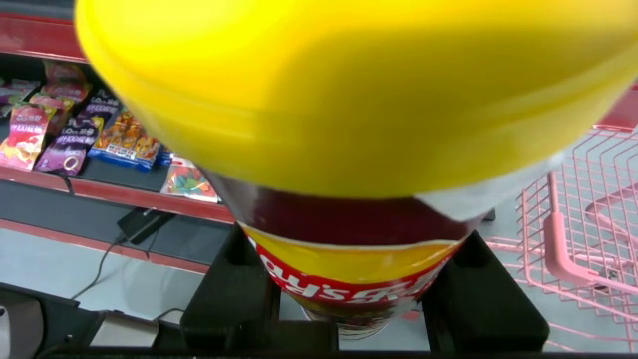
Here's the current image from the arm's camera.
### How far is the spot at pixel [165, 295] from where the picture was taken, in millimetres? Leave out the unit.
1074

### Estimate depth: the spot at pixel [148, 306]. (in millimetres) Leave out the unit.
1064

### is the spot at pixel [131, 139] closer than 330 mm to the camera
Answer yes or no.
No.

### Camera distance of the spot at pixel [116, 146], in millimetres? Leave out the unit.
726

### What's the distance to the spot at pixel [66, 17] from the camera position, in millimetres? Leave out the unit.
321

### Can you tell how far the spot at pixel [101, 282] is from the camera, in millimetres? Leave out the unit.
1097

### From where this photo was taken, how far away is the spot at pixel [140, 218], in millimetres? Leave out the unit.
1072

